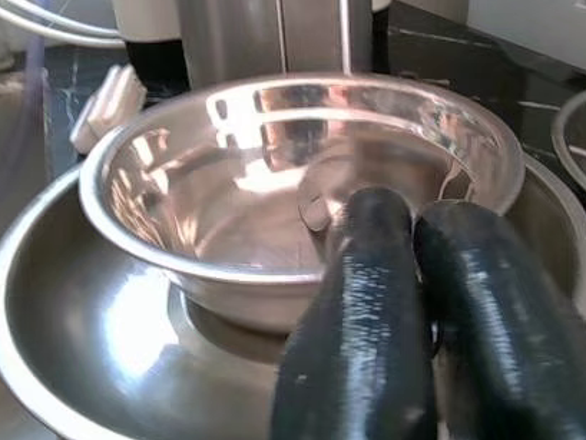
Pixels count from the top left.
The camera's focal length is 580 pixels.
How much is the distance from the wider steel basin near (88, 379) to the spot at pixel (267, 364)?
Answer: ~54 mm
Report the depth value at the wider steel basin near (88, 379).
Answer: ~177 mm
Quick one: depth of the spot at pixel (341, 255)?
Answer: ~74 mm
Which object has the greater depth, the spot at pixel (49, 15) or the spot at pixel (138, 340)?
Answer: the spot at pixel (49, 15)
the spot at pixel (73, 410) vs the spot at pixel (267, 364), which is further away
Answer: the spot at pixel (267, 364)
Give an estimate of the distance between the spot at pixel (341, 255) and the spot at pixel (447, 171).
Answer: ~151 mm
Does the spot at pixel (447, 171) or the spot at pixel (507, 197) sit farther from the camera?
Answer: the spot at pixel (447, 171)
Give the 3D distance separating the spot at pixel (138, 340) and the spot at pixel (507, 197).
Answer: ~127 mm
